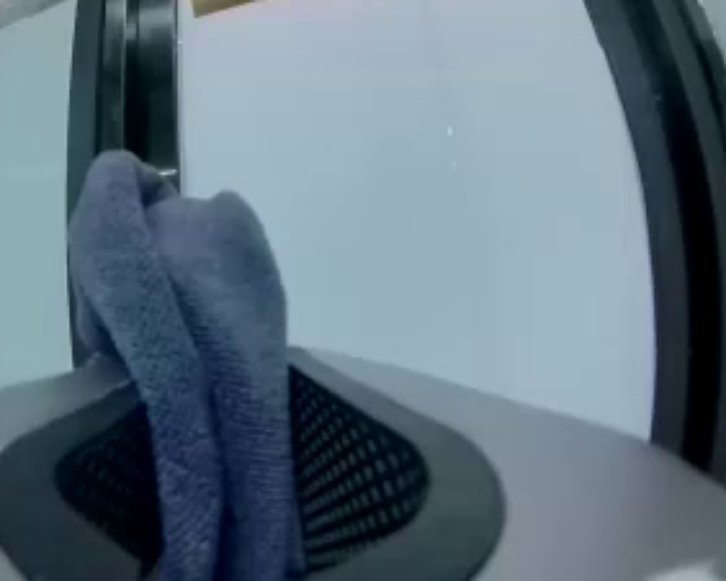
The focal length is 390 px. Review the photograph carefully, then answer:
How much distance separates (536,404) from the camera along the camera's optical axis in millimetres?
552

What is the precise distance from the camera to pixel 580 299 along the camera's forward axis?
527mm

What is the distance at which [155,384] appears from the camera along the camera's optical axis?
81 mm

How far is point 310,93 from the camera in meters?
0.49

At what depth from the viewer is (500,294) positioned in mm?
531

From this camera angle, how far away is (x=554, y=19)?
463 millimetres

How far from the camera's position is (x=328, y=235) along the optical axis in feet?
1.73

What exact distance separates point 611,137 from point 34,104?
3.298 feet

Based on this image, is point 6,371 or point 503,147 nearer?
point 503,147

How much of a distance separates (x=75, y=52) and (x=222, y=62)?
0.27 m

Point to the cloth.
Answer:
(189, 404)

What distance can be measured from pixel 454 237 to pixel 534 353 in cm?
18.8

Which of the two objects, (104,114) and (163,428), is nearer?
(163,428)

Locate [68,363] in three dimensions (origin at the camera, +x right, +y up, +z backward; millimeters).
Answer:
(-507, -168, -588)

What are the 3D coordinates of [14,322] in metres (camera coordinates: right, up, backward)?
(-0.664, -0.117, -0.590)

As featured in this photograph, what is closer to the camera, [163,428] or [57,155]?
[163,428]

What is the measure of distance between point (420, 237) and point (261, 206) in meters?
0.22

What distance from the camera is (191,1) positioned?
0.46 meters
